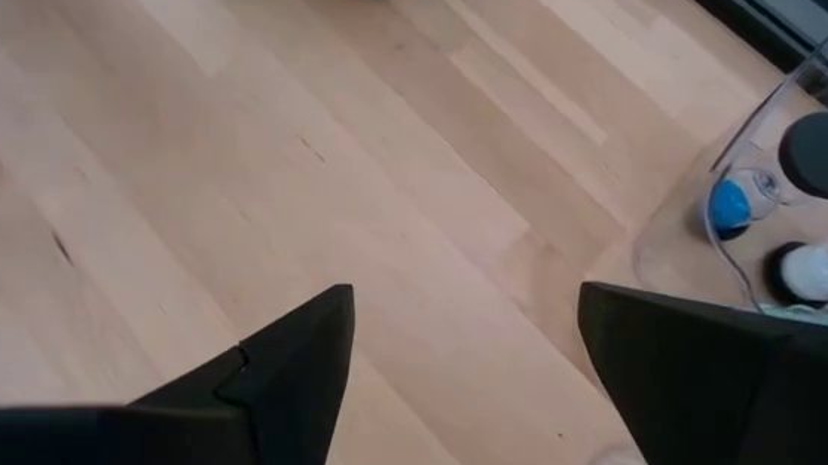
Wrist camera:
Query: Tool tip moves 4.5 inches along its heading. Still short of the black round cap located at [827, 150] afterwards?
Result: yes
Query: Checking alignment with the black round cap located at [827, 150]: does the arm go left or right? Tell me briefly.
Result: I'd say right.
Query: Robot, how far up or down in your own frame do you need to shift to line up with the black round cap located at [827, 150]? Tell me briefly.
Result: Go 0.2 inches up.
